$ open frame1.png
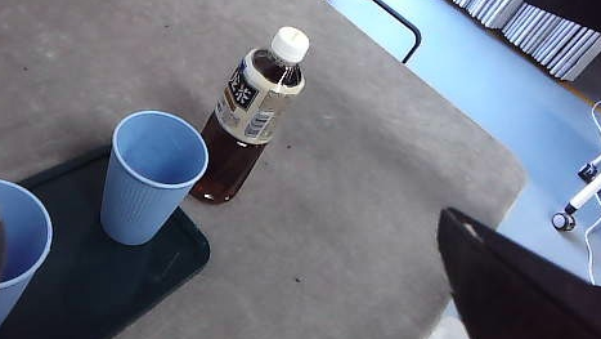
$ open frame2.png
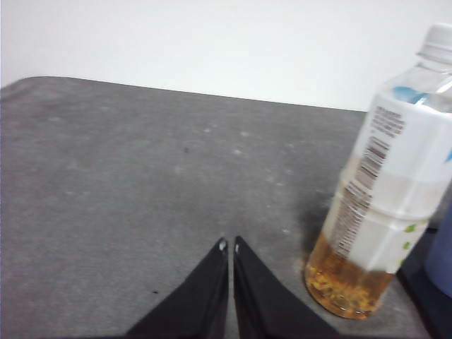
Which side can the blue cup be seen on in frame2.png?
right
